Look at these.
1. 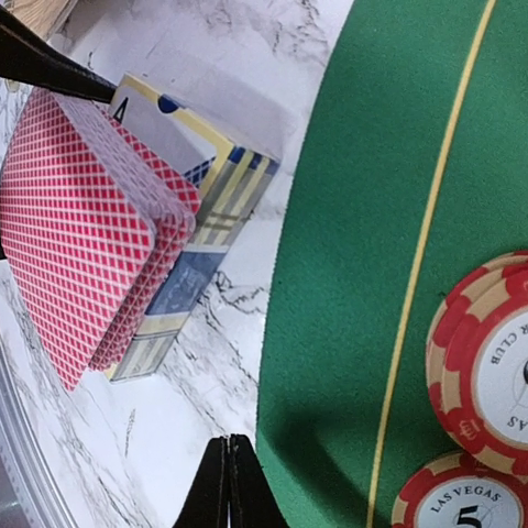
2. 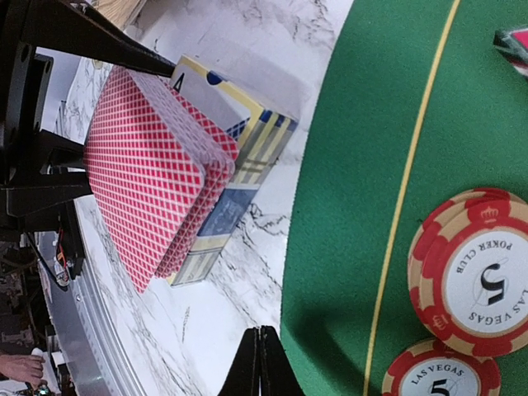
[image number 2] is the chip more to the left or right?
right

